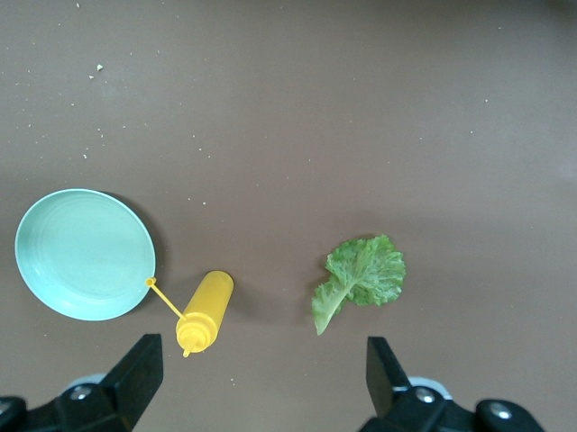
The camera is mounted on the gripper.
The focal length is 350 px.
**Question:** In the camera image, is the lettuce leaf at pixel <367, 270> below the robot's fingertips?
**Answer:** No.

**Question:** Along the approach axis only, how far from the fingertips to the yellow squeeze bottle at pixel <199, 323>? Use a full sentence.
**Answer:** Projected onto the approach axis, the distance from the fingertips to the yellow squeeze bottle at pixel <199, 323> comes to 21.3cm.

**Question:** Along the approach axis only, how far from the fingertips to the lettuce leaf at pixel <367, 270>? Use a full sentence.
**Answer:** Projected onto the approach axis, the distance from the fingertips to the lettuce leaf at pixel <367, 270> comes to 34.4cm.

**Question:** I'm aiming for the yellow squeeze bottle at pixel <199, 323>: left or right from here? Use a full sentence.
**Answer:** The yellow squeeze bottle at pixel <199, 323> is positioned to the gripper's left.

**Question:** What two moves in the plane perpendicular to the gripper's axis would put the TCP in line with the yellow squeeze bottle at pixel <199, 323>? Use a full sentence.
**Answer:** To line the gripper up with the yellow squeeze bottle at pixel <199, 323> in its own frame, it should move 8.8cm left and 8.2cm down.

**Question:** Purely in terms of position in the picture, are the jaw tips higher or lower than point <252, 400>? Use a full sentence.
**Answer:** The jaw tips are higher in the picture.

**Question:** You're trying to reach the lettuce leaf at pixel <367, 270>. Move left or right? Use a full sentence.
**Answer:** From the hand's current position, the lettuce leaf at pixel <367, 270> is to the right.

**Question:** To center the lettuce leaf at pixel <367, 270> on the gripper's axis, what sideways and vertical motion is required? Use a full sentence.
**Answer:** The sideways and vertical offset from the gripper's axis to the lettuce leaf at pixel <367, 270> is 12.7cm right and 5.8cm down.

